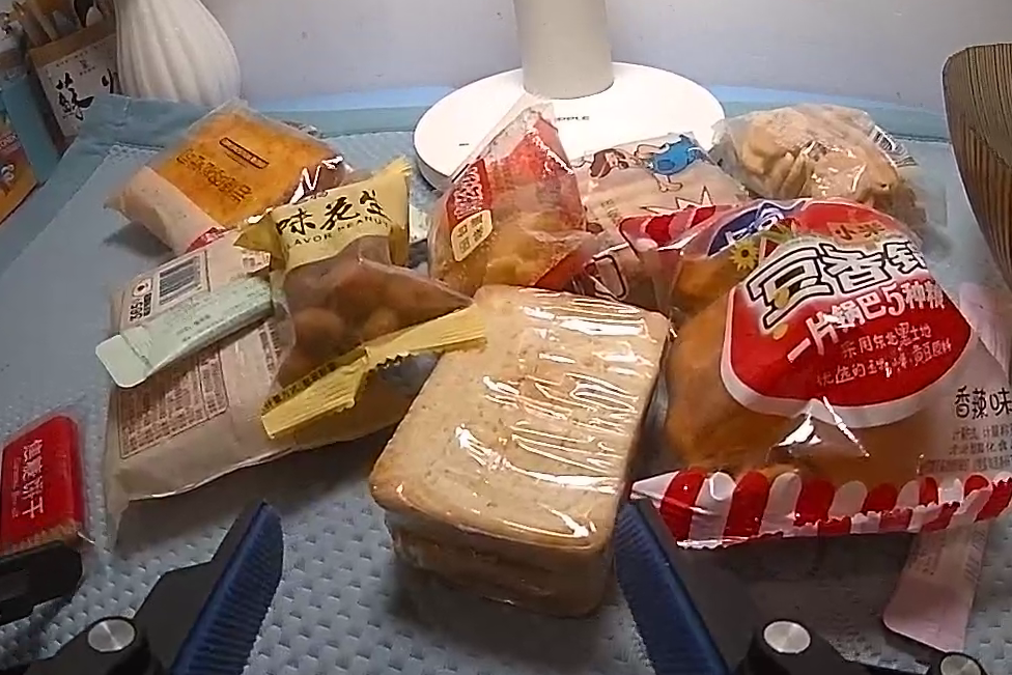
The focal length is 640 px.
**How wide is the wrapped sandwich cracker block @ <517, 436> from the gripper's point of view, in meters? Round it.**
0.05

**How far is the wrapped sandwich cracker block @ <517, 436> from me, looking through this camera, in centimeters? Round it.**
14

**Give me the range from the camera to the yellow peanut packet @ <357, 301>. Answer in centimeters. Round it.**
17

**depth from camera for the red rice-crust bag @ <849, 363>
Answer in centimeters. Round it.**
11

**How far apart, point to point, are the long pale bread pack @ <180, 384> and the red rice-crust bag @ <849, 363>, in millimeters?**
182

